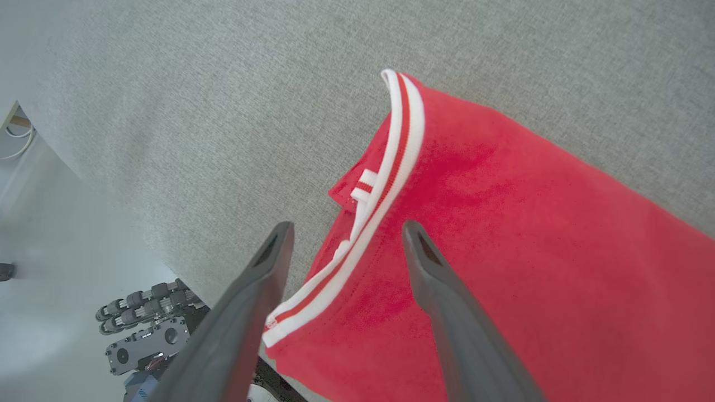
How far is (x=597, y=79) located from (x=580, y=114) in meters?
0.020

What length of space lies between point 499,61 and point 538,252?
96 mm

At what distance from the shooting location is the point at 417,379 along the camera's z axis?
0.386 feet

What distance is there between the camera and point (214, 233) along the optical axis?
0.183 meters

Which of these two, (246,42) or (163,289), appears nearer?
(246,42)

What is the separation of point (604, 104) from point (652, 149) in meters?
0.030

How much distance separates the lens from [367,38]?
6.05 inches

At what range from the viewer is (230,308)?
0.066 meters

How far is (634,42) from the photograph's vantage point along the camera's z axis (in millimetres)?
127

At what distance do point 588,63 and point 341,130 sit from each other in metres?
0.127

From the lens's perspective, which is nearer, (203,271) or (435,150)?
(435,150)

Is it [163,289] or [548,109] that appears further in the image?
[163,289]

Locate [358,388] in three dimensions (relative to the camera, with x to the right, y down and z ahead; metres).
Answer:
(0.000, 0.087, 0.124)

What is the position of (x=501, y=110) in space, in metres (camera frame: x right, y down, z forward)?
(0.072, -0.044, 0.136)

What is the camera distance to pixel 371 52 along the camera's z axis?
0.153m

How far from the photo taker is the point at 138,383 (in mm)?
403

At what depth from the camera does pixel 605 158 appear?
12.5 centimetres
